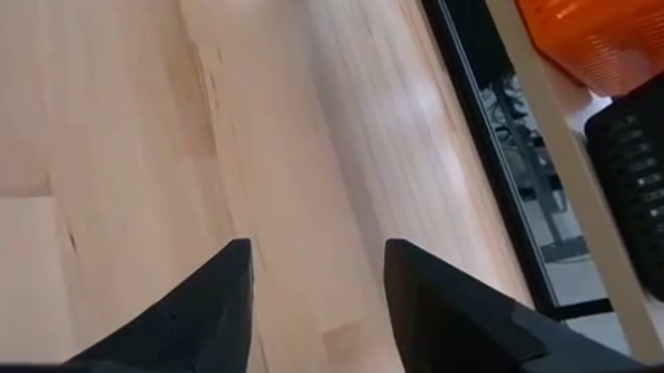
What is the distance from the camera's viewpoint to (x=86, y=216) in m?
0.203

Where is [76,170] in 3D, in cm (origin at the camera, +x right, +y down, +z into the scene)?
(-11.0, -0.7, 20.6)

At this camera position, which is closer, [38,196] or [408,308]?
[408,308]

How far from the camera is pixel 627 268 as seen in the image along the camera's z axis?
23.2cm

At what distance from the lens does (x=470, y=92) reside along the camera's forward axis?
0.597m

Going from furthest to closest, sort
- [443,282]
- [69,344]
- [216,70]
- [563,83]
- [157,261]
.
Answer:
1. [216,70]
2. [563,83]
3. [157,261]
4. [69,344]
5. [443,282]

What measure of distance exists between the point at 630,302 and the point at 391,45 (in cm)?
33.6

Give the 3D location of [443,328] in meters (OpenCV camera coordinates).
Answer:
(0.017, 0.022, 0.081)

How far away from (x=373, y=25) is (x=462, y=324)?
450 mm

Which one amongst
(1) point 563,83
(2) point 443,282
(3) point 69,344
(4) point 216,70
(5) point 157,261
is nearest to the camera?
(2) point 443,282

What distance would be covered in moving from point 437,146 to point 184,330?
0.461 metres

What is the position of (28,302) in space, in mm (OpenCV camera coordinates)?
(-112, 43, 175)

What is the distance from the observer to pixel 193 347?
0.198ft

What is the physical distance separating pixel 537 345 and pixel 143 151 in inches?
8.20

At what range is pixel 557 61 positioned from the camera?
25.2cm

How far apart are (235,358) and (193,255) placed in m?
0.167

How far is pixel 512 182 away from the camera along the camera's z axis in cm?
58.1

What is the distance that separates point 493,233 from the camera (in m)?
0.541

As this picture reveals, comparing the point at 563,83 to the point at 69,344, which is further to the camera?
the point at 563,83

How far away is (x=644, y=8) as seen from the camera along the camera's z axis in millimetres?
217

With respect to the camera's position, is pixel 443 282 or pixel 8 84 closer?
pixel 443 282

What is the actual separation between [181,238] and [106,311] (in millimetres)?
51

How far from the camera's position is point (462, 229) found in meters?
0.486
